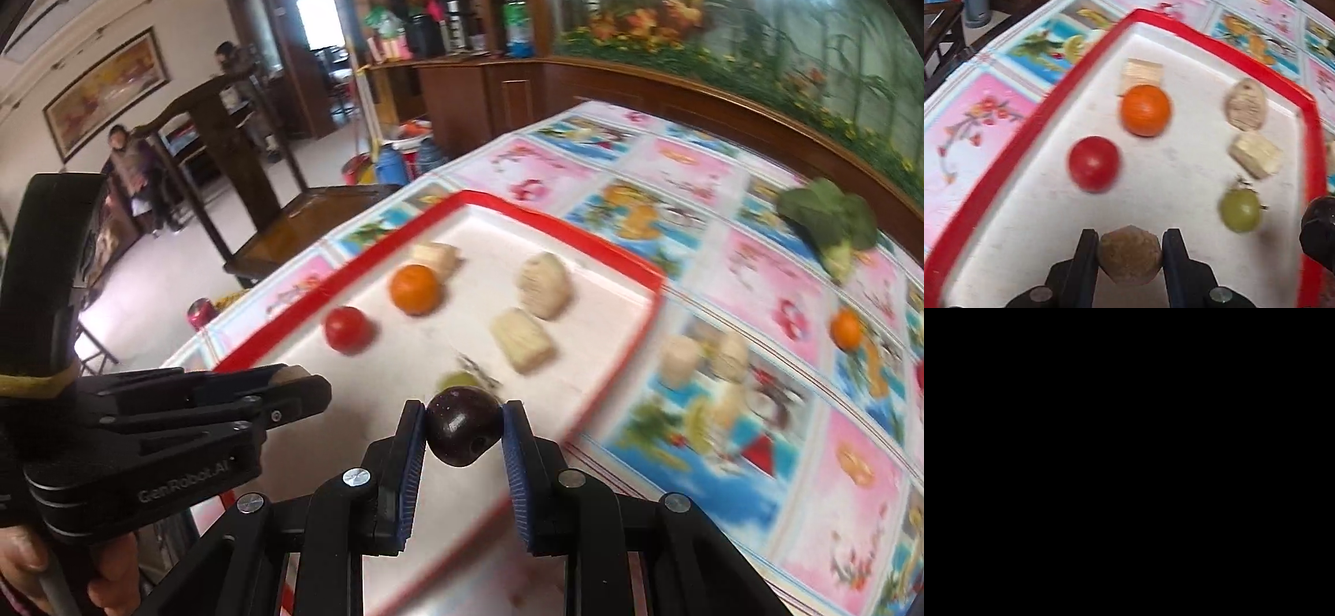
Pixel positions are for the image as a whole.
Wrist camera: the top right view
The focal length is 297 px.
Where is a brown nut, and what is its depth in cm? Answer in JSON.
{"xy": [1129, 259], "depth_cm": 10.5}
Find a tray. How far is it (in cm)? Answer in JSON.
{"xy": [1018, 138], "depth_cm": 15.5}
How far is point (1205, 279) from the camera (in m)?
0.090
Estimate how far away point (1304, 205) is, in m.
0.195
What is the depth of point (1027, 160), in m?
0.174
